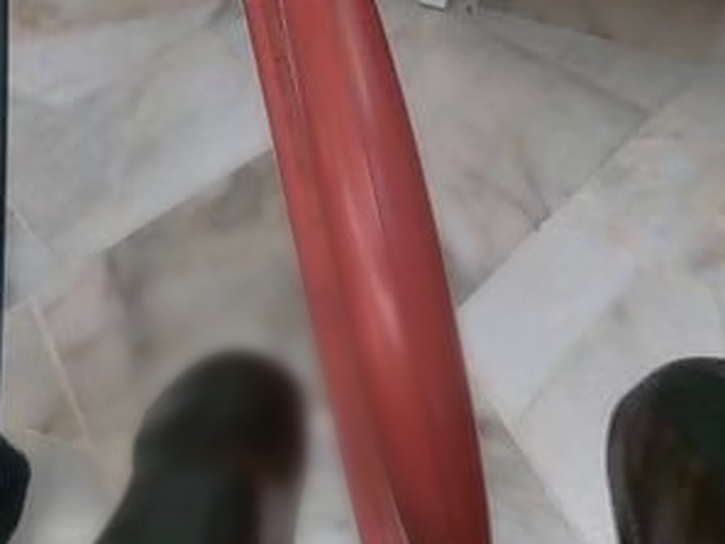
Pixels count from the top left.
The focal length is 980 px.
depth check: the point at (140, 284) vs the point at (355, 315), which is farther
The point at (140, 284)
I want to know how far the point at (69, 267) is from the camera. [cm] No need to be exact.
Approx. 101 centimetres
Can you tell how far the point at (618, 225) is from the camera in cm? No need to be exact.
Approx. 96 centimetres
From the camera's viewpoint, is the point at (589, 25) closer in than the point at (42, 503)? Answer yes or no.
No
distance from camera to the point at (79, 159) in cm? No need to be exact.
Approx. 110 centimetres
